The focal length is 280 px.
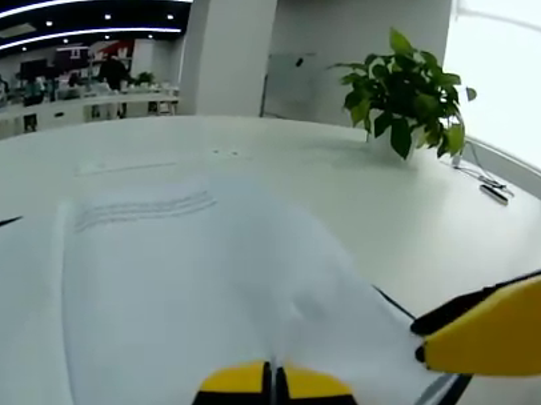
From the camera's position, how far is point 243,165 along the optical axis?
0.43 metres

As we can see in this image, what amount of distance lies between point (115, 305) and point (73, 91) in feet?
13.75

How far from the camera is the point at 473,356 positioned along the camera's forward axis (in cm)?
6.6

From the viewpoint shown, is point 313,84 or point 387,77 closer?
point 387,77

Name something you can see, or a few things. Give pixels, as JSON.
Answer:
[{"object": "window", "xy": [525, 37]}]

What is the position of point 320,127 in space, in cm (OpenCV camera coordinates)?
(20.5, -31.7, 113.1)

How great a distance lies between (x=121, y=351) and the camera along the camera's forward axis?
10.4 cm

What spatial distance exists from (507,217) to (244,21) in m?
2.84

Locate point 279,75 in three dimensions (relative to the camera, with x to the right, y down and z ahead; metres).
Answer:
(0.106, -1.672, 3.408)

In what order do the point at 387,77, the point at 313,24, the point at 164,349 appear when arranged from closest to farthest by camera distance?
the point at 164,349, the point at 387,77, the point at 313,24

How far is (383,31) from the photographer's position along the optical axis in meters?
2.25

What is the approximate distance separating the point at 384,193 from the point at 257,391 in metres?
0.39

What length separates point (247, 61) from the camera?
8.776 ft

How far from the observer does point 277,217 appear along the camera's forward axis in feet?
0.83

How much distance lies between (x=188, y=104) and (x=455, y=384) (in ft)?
9.77

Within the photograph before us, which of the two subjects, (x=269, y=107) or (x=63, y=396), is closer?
(x=63, y=396)

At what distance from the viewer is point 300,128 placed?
0.97 m

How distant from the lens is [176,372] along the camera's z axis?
3.95 inches
